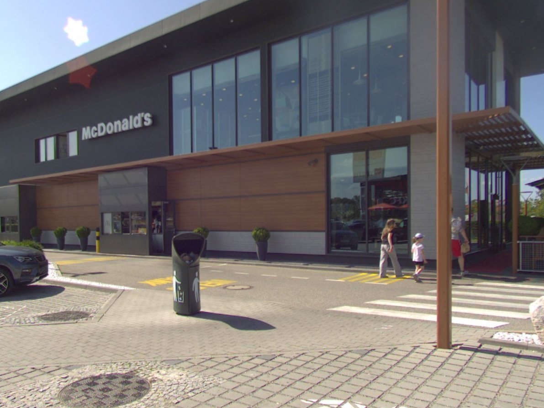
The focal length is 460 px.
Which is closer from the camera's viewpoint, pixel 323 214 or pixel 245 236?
pixel 323 214

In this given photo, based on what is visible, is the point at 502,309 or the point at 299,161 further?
the point at 299,161

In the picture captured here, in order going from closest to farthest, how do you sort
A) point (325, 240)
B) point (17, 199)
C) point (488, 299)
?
point (488, 299)
point (325, 240)
point (17, 199)

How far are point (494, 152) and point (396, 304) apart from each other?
13.0 meters

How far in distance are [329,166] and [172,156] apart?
25.3ft

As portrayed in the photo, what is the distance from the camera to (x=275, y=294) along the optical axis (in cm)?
996

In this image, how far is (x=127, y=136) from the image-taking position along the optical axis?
21.8m

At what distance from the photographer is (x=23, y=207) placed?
2583 cm

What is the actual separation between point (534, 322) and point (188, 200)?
14.4m

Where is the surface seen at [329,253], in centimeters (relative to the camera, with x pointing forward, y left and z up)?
(1584, -189, -165)

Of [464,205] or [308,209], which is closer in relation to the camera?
[464,205]

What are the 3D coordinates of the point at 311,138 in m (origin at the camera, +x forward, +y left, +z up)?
(14.39, -1.15, 1.95)

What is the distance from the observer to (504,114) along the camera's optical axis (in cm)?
1241

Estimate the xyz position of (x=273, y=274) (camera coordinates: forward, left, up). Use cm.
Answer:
(1361, -1, -203)

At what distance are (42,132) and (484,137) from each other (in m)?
23.1

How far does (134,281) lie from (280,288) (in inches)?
169

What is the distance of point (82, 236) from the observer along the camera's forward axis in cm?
2238

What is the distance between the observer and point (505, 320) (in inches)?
290

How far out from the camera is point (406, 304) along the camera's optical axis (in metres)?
8.52

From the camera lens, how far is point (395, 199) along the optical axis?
67157mm

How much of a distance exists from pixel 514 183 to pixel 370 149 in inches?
162

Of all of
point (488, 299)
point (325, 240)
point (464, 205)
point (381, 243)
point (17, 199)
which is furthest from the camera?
point (17, 199)

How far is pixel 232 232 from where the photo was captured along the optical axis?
59.1ft
